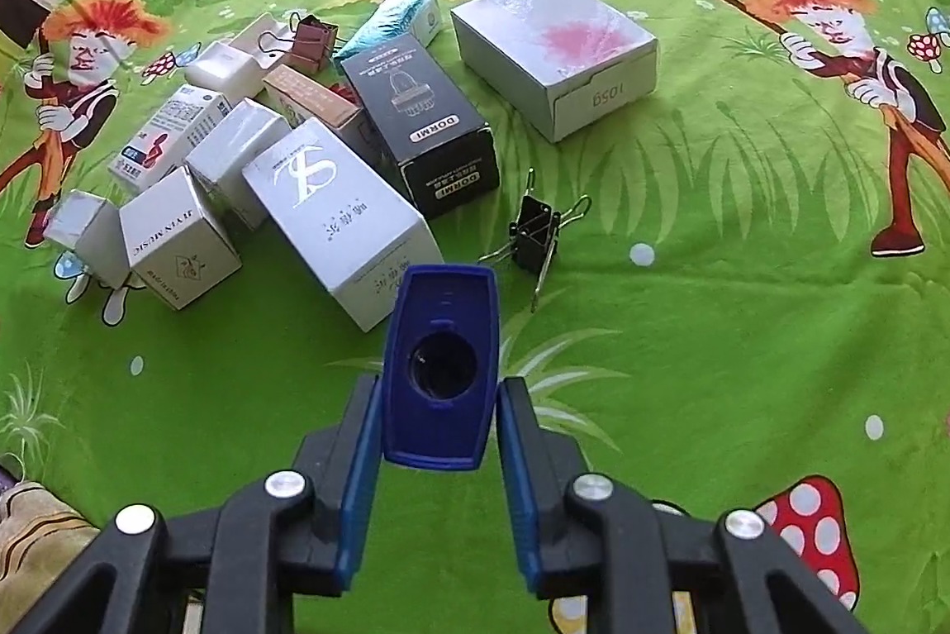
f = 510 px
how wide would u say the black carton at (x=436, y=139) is About 37 millimeters, judging by the image.
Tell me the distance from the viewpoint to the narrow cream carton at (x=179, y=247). It's roughly 195 millimeters from the lens.
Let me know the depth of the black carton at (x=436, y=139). About 188 millimeters from the camera.
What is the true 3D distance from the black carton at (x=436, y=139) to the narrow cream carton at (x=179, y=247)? That's roughly 116 millimeters.
